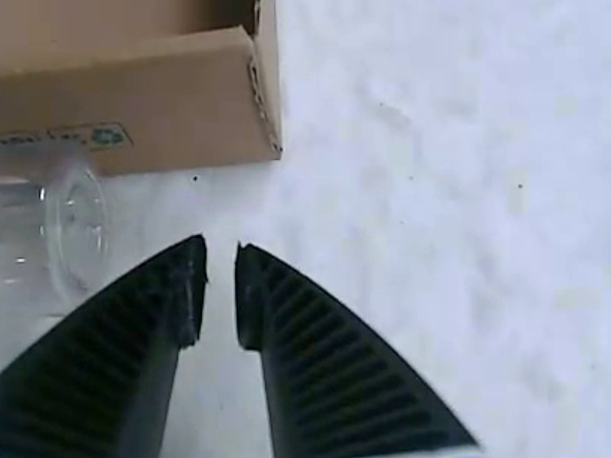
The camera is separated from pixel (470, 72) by 190mm.
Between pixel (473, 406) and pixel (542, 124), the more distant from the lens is pixel (542, 124).
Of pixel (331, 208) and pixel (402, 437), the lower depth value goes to pixel (402, 437).
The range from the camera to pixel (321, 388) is 102mm.
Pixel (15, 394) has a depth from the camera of 93mm.
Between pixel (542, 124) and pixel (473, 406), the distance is 76mm.
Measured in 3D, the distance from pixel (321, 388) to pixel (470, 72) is 119mm.
